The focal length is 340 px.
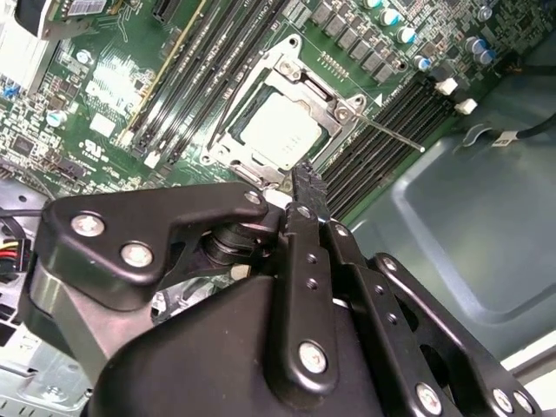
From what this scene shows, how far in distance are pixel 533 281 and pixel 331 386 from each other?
0.132 meters

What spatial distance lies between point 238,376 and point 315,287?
31 mm

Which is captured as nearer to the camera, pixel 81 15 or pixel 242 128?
pixel 81 15

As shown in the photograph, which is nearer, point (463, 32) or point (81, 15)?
point (81, 15)

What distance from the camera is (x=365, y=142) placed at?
234 mm

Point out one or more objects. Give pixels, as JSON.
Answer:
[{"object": "thin wire lever", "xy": [392, 134]}]

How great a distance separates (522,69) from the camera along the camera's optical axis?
20.1 centimetres

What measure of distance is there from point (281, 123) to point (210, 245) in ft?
0.430

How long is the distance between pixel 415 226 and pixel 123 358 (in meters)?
0.199

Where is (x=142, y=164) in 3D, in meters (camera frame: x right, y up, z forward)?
(-0.094, 0.029, 0.239)

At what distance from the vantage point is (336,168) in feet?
0.799

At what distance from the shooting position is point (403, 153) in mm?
239

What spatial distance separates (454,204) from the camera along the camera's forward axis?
0.205 m

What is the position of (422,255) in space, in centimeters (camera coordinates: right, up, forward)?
(8.4, -2.8, 19.9)

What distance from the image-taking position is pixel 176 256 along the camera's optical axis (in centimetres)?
9.7

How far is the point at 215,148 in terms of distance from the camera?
230mm

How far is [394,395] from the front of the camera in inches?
2.60

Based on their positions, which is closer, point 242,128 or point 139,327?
point 139,327
